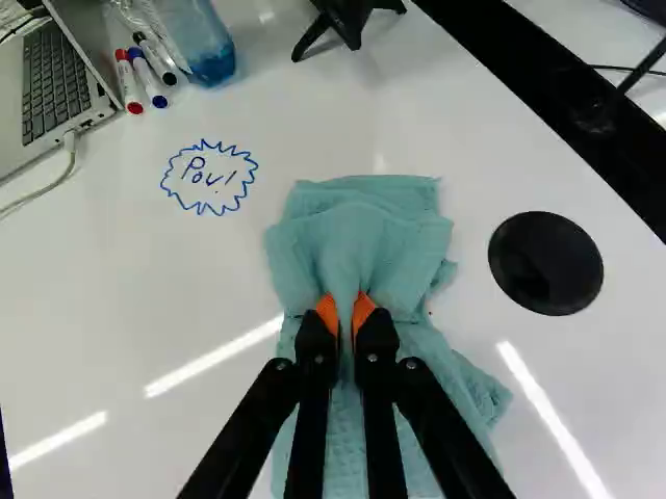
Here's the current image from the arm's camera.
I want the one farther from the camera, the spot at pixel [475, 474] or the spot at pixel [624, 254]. spot at pixel [624, 254]
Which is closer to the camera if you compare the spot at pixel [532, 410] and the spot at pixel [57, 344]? spot at pixel [532, 410]
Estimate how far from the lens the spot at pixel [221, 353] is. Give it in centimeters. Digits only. 21.2
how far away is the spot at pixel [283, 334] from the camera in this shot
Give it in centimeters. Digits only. 20.4
